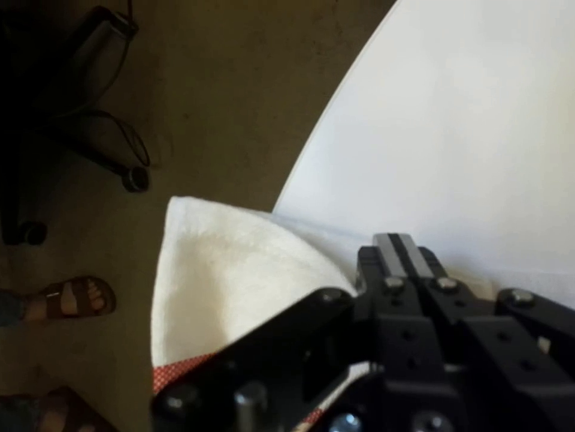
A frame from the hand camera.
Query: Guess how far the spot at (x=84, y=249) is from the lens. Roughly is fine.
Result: 1415 mm
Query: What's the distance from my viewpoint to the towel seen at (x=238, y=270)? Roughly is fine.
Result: 199 mm
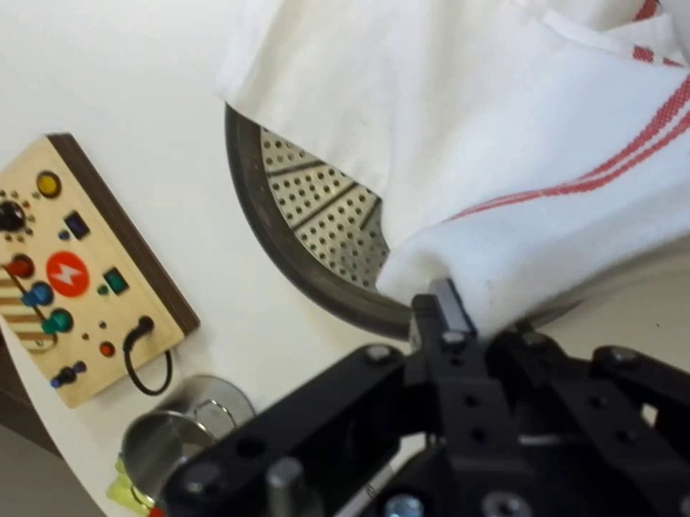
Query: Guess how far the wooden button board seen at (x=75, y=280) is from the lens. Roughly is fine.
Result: 464 mm
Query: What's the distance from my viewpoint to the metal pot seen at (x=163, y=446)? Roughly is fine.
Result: 434 mm
